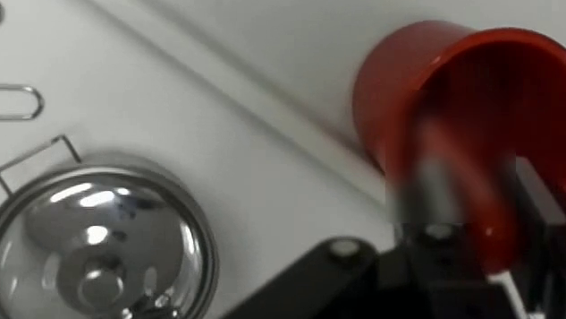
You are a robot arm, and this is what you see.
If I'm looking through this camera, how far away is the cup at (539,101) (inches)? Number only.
10.9

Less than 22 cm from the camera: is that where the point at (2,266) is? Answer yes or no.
no

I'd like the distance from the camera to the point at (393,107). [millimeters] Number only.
237

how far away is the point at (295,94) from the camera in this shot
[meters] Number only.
0.313

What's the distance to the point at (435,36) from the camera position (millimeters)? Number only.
269

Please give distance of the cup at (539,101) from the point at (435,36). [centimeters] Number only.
5.6

